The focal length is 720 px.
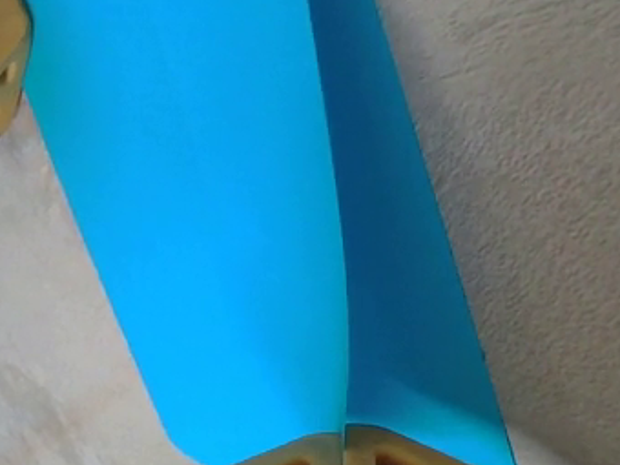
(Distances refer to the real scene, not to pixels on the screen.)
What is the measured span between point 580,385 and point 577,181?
26mm

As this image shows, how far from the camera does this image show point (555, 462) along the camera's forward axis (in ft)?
0.296

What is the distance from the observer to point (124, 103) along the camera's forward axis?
0.402 ft

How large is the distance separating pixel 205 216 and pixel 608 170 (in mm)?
70

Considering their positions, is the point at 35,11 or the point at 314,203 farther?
the point at 35,11

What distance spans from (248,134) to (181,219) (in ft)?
0.101

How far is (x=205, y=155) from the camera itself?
112 millimetres

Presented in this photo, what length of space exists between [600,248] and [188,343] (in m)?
0.097

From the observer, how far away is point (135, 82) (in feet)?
0.384

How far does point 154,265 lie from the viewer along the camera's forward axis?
14.3cm

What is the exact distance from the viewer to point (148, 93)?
116 millimetres

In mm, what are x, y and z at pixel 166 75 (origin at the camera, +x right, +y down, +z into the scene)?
(-22, -24, 110)

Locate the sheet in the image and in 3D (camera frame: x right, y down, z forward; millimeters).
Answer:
[201, 135], at (-17, -15, 111)

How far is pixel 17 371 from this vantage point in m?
0.270

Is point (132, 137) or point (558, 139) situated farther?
point (132, 137)

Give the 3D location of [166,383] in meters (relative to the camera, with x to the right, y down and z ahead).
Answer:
(-0.033, 0.035, 0.168)

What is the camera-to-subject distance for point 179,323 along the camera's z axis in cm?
14.7

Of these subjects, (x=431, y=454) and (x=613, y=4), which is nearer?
(x=613, y=4)
